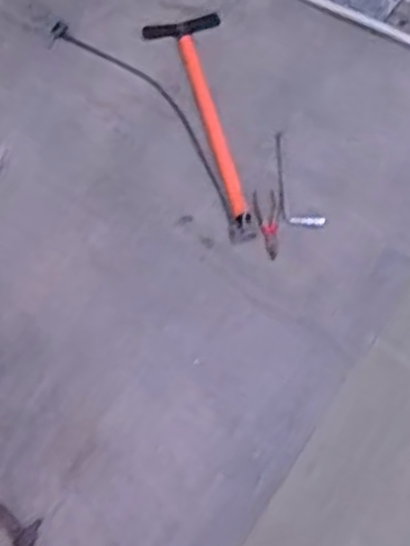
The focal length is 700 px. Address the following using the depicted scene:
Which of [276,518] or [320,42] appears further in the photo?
[320,42]

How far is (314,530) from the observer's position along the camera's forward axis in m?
1.25

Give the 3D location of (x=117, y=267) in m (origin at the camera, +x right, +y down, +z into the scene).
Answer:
(-0.182, -0.013, 1.468)

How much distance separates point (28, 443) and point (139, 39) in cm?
98.0

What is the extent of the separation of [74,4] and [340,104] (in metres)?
0.70

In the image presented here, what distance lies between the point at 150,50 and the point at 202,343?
29.68 inches

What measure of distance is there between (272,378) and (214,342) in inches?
5.36

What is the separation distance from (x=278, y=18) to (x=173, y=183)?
0.52 m

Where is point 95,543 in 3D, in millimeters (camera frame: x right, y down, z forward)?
(-195, 479, 1262)

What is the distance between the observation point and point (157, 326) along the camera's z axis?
1402 mm

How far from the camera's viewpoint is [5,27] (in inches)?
66.85

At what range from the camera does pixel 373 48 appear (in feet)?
5.39

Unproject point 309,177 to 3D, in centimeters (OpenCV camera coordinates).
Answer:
(23.4, -21.3, 156.6)

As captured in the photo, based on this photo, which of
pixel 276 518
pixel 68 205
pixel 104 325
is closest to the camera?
pixel 276 518

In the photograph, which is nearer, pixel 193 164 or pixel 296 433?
pixel 296 433

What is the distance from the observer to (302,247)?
1497 mm

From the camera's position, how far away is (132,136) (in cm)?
162.1

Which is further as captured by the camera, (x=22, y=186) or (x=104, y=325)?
(x=22, y=186)

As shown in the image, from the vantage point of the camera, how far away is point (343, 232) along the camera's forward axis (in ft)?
4.94

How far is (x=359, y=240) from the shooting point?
1497mm

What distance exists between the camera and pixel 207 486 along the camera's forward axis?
50.87 inches

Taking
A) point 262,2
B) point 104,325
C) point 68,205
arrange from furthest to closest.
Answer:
point 262,2 → point 68,205 → point 104,325

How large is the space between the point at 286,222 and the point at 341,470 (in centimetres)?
52.2
